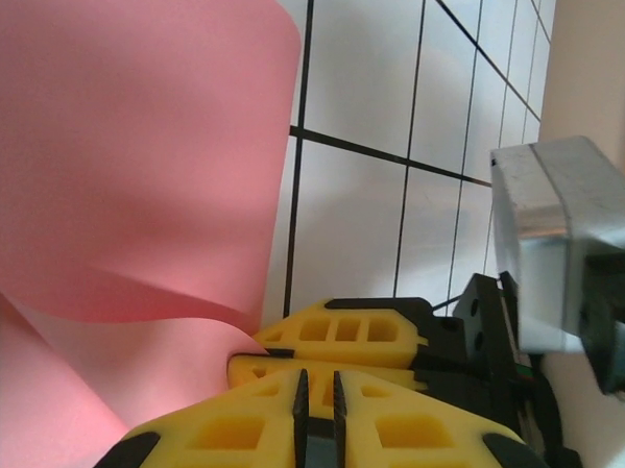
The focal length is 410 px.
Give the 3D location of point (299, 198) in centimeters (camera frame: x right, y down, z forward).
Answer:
(-0.5, -1.4, 16.7)

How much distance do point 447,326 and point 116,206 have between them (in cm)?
11.1

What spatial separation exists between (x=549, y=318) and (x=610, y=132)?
23.72 inches

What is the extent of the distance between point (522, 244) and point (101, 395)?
110 mm

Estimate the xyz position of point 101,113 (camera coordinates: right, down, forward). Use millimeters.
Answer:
(-52, -30, 103)

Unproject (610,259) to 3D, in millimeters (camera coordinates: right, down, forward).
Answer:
(54, 5, 73)

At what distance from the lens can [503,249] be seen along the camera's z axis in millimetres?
103

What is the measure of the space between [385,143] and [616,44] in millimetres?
532

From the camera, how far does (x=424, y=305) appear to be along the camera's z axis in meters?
0.144

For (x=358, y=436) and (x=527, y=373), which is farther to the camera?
(x=527, y=373)

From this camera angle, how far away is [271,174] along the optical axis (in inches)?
6.02

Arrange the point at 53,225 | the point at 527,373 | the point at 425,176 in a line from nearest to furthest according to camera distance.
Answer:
the point at 53,225, the point at 527,373, the point at 425,176

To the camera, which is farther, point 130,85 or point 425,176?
point 425,176

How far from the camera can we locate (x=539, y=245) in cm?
7.7

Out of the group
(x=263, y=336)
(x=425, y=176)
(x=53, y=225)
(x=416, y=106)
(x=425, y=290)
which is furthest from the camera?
(x=425, y=290)

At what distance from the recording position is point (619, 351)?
0.232ft

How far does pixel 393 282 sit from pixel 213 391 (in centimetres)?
14.0

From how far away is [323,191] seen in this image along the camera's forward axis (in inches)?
7.08

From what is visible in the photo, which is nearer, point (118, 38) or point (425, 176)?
point (118, 38)

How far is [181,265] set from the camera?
12.6 cm

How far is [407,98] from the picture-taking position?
0.232 metres

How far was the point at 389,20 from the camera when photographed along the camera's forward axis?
0.206m

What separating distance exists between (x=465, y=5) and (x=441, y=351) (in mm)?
259
